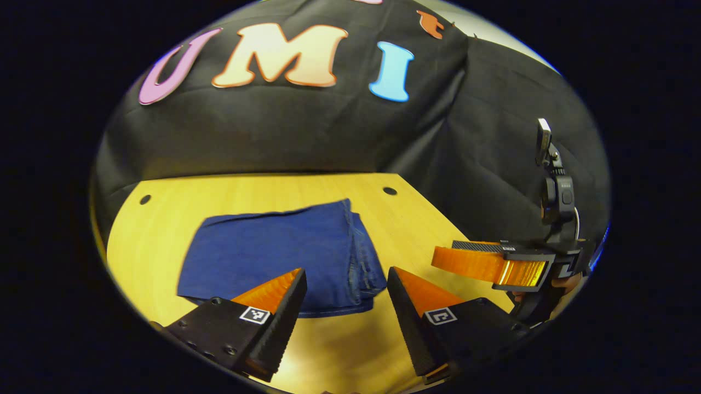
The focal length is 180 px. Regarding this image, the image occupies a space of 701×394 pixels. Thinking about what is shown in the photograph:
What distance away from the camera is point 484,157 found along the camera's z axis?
0.545 metres

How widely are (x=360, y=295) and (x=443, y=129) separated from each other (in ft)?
2.520

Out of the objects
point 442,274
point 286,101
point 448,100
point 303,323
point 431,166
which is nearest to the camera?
point 303,323

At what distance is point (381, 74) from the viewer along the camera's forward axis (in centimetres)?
38.8

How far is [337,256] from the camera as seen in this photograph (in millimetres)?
299

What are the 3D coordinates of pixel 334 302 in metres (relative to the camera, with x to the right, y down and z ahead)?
(-0.024, 0.173, 0.221)

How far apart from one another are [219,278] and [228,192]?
0.981ft

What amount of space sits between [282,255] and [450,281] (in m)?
0.332

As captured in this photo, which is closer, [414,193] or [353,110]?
[353,110]

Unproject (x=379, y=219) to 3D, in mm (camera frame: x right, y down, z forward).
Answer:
(74, 53, 431)

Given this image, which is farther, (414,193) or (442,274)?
(414,193)

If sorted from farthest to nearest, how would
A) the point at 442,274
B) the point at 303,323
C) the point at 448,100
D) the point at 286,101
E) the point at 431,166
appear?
1. the point at 431,166
2. the point at 448,100
3. the point at 286,101
4. the point at 442,274
5. the point at 303,323

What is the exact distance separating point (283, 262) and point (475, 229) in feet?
2.501

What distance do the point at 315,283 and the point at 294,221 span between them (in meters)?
0.165

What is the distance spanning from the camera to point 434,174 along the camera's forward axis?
2.437ft

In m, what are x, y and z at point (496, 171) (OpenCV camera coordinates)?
(0.596, -0.137, 0.517)

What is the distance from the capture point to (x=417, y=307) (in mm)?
78

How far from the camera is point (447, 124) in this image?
0.620 m

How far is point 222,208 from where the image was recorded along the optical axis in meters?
0.347

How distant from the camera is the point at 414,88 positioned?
0.446m

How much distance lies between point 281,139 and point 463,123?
0.719 m

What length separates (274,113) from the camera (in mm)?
383

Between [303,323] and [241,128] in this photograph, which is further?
[241,128]
